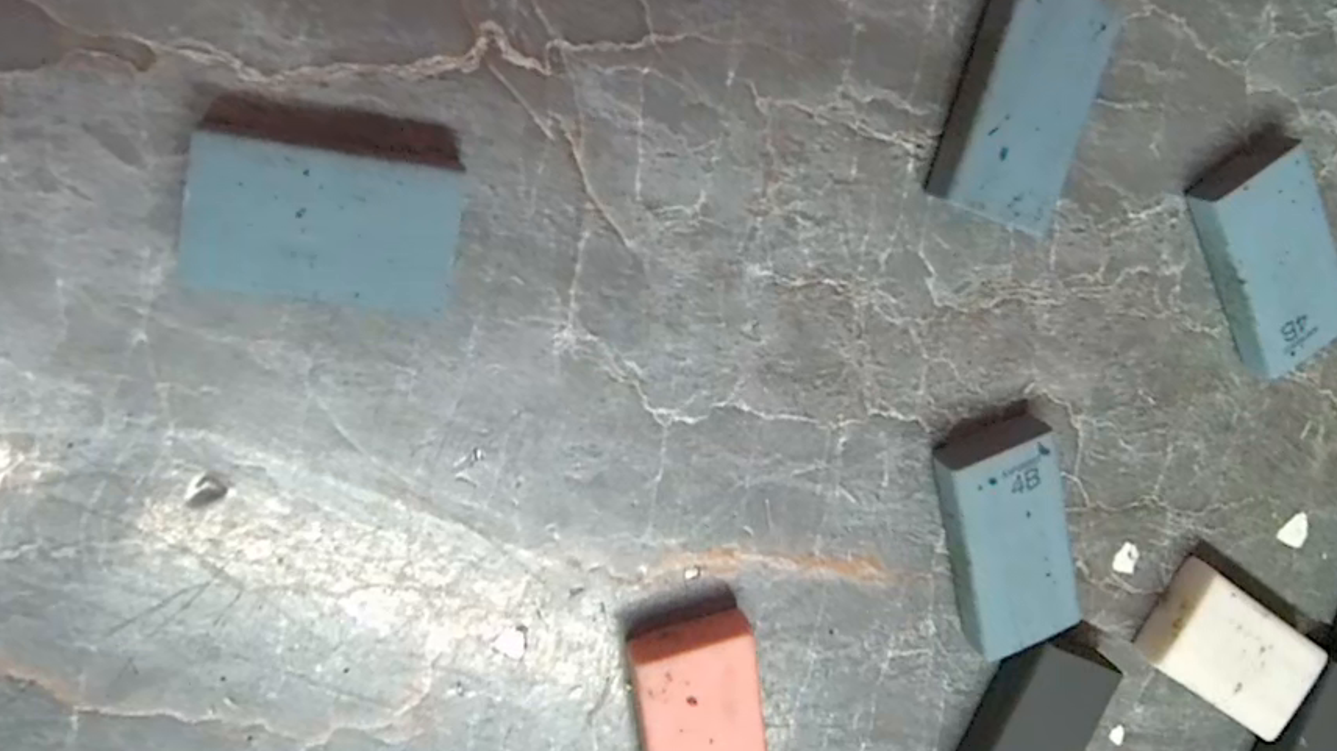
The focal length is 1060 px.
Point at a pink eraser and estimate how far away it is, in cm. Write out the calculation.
Position in the image: (705, 737)
Edge pixels: (638, 735), (764, 714)
Apparent span = sqrt((764 - 638)^2 + (735 - 714)^2) = 128 px
Actual span: about 2.6 cm
Distance = focal length * actual span / apparent span = 1060 * 2.6 / 128 = 21.5 cm
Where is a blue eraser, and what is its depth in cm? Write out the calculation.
Position in the image: (320, 220)
Edge pixels: (183, 186), (461, 222)
Apparent span = sqrt((461 - 183)^2 + (222 - 186)^2) = 280 px
Actual span: about 4.5 cm
Distance = focal length * actual span / apparent span = 1060 * 4.5 / 280 = 17.0 cm
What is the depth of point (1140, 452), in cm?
24.0
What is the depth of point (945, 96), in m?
0.210
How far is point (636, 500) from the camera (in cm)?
21.0
